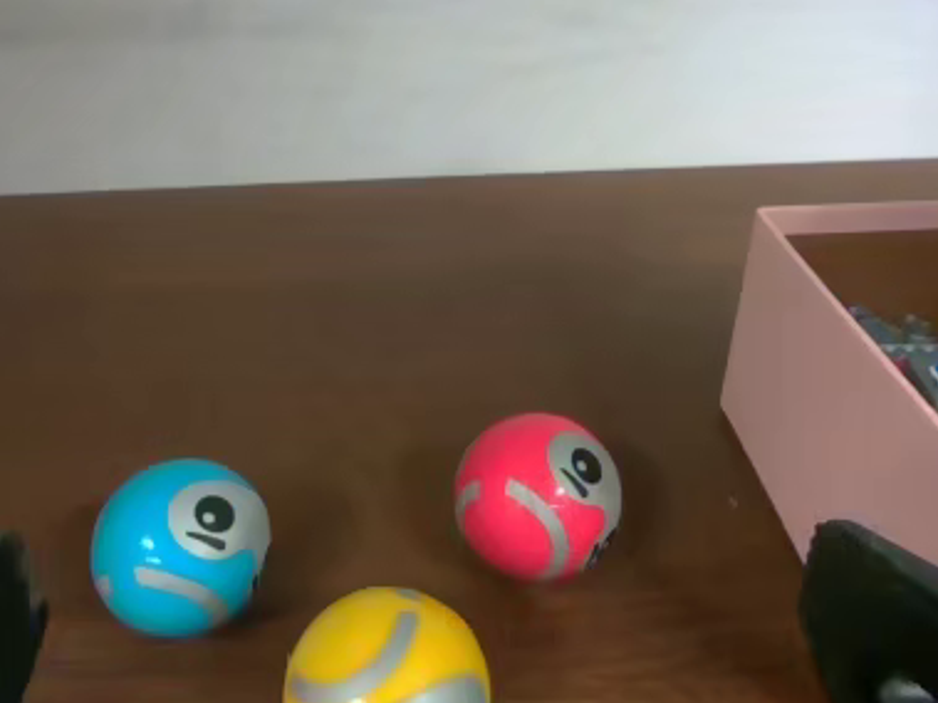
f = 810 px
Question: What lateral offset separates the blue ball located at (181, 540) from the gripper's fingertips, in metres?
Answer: left 0.077

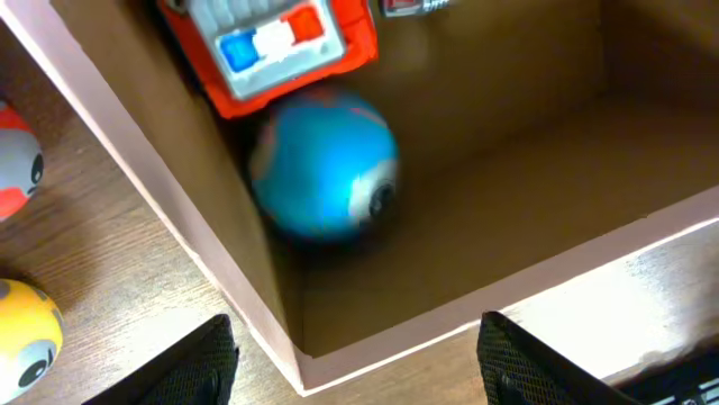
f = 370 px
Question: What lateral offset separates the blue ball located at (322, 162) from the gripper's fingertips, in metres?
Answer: left 0.013

